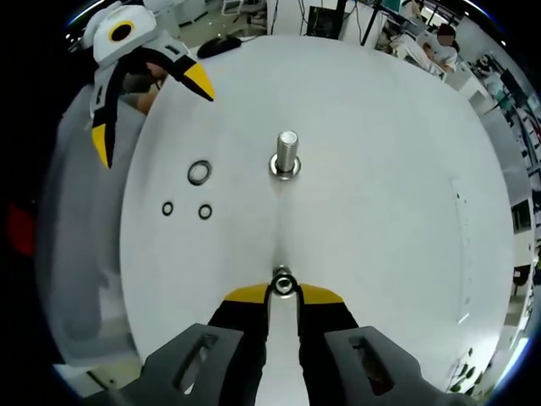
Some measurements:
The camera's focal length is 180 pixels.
Of the spot at pixel x=395, y=226 and the small washer located at x=284, y=282, which lies nearer to the camera?

It's the small washer located at x=284, y=282.

Of the spot at pixel x=375, y=283 and the spot at pixel x=386, y=181, which lies nearer to the camera?

It's the spot at pixel x=375, y=283.

Of the spot at pixel x=385, y=156 and the spot at pixel x=201, y=62, which lies nearer to the camera?

It's the spot at pixel x=385, y=156.

Does the spot at pixel x=314, y=187 lie beyond 30 centimeters of the camera? Write 1 for yes and 0 for no.

0

